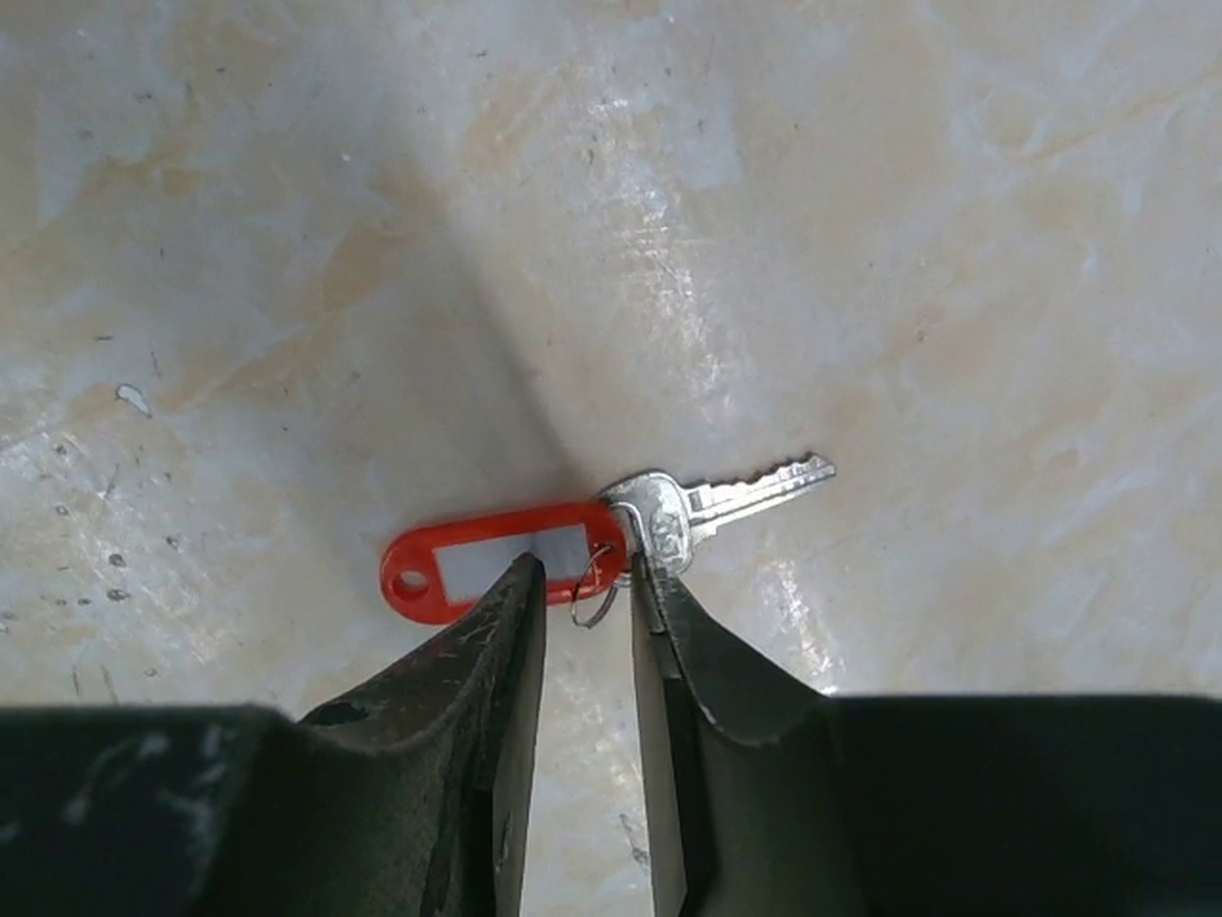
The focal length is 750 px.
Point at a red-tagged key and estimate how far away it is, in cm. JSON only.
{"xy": [440, 568], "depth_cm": 14.7}
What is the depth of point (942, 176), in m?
0.138
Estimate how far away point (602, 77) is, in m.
0.119
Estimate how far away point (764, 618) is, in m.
0.173
